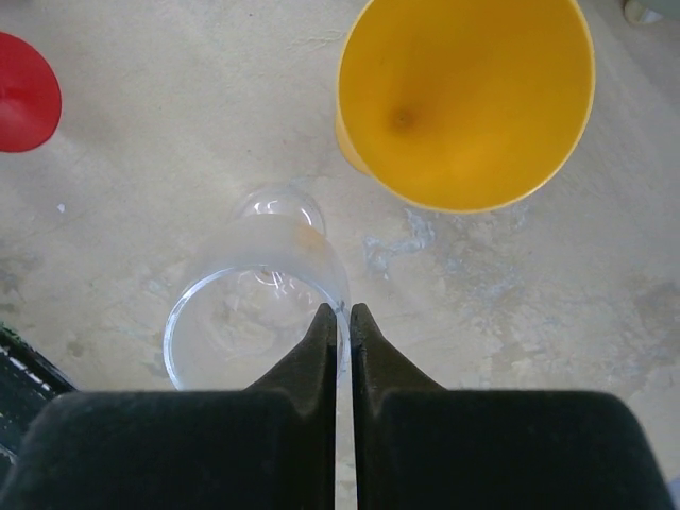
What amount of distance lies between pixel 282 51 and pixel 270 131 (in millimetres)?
52

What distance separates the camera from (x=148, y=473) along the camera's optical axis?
30 millimetres

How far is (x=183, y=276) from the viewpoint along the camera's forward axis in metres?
0.310

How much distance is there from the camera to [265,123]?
0.287m

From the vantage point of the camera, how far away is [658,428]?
37.3cm

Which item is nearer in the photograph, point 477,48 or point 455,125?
point 477,48

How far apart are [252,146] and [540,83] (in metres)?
0.194

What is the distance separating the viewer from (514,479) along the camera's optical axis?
0.030m

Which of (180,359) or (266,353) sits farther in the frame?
(266,353)

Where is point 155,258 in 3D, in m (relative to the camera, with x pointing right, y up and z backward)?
(-0.141, 0.001, -0.306)

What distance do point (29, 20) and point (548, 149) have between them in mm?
318

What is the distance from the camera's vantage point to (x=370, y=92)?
201 millimetres

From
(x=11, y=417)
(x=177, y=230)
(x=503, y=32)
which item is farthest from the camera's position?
(x=11, y=417)

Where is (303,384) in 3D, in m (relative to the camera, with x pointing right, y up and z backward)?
(-0.008, -0.023, -0.076)

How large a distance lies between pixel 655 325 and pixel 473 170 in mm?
279

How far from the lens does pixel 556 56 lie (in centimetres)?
14.4

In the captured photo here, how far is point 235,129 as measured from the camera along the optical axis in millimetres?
287
